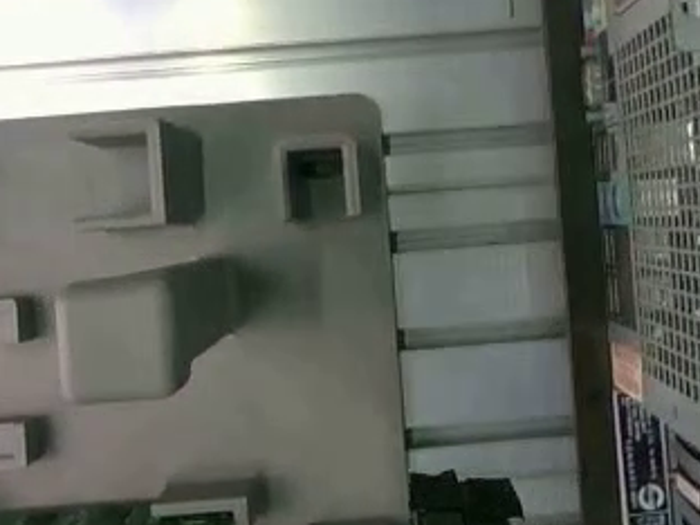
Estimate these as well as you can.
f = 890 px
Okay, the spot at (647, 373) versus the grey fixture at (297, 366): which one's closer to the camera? spot at (647, 373)
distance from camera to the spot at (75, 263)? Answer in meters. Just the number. 0.359
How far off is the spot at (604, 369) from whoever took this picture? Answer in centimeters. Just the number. 34.2
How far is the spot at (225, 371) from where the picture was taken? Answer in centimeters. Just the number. 36.0
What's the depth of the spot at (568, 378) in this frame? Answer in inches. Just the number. 14.2
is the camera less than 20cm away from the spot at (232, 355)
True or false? False
